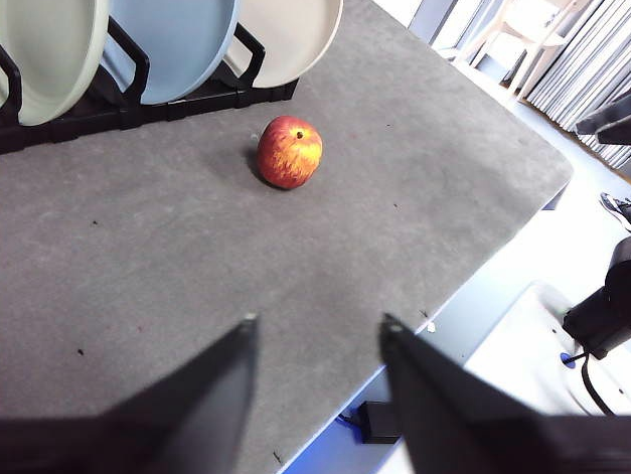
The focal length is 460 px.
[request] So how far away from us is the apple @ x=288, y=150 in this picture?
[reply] 47.9 cm
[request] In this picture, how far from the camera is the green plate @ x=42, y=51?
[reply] 42.0 cm
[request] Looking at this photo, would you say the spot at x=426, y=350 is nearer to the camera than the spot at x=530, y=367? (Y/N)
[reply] Y
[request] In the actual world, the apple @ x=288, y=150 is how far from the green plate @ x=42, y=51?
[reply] 24.0 cm
